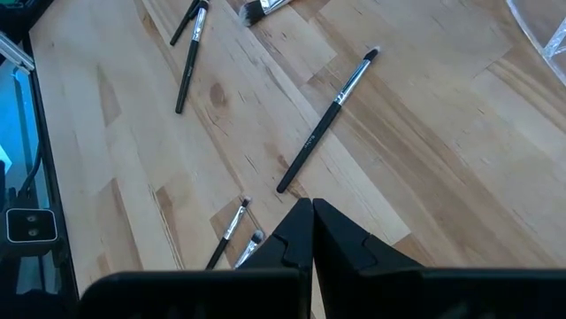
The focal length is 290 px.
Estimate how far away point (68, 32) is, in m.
0.458
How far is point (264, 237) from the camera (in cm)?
22.8
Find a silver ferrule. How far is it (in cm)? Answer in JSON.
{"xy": [345, 93], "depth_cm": 22.5}
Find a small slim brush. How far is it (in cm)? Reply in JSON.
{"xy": [242, 209], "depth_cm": 24.1}
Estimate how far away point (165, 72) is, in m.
0.328
